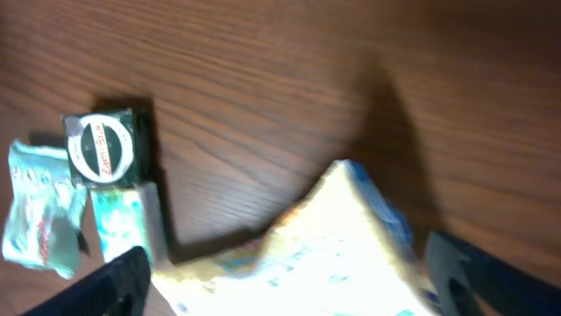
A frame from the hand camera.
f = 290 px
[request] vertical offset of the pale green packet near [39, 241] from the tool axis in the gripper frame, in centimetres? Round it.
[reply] Move 10 centimetres down.
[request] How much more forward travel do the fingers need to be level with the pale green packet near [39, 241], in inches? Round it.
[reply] Something like 5 inches.
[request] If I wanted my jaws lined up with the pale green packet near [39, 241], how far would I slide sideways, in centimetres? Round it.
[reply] It's 21 centimetres to the left.
